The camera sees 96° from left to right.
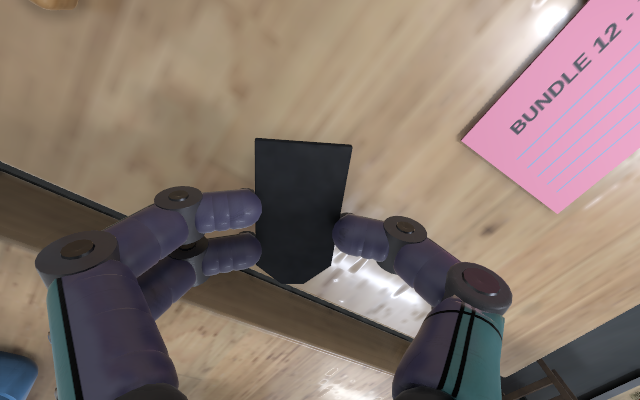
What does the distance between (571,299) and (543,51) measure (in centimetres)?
17.5

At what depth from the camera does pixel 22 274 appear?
14.0 cm

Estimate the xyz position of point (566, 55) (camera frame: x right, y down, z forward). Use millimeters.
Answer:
(91, -53, 107)

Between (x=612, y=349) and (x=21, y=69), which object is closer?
(x=21, y=69)

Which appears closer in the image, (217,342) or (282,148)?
(282,148)

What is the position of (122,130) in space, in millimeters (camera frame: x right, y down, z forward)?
(-74, -26, 108)

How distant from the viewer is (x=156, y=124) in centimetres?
10.8

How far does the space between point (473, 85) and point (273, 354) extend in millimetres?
194

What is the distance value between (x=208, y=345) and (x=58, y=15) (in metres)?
0.178

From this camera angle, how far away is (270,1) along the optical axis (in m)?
0.091

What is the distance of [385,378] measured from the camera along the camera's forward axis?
23.0 centimetres

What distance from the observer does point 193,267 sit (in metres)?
0.075

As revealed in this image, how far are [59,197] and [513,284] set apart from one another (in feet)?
0.889

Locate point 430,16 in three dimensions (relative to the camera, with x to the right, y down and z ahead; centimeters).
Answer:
(3.7, -6.2, 9.8)

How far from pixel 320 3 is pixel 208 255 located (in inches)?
3.34

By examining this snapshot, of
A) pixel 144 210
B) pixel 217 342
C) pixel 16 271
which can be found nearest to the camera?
pixel 144 210

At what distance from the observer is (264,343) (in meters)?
0.189

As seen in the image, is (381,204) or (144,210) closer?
(144,210)

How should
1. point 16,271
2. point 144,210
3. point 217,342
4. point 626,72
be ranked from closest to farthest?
point 144,210 → point 626,72 → point 16,271 → point 217,342

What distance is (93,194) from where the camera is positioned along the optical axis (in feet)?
0.397

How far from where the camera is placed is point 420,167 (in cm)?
12.9

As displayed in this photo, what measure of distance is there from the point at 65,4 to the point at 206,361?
198 millimetres

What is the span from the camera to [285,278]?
99mm
